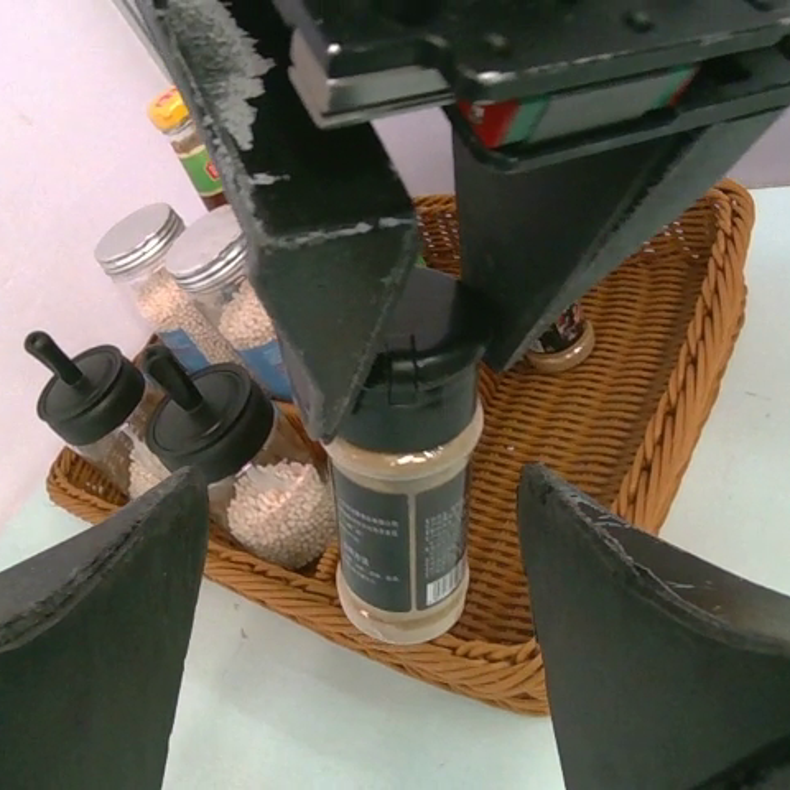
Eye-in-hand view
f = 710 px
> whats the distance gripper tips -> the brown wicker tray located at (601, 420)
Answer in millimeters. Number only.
252
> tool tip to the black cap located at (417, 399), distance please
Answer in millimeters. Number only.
21
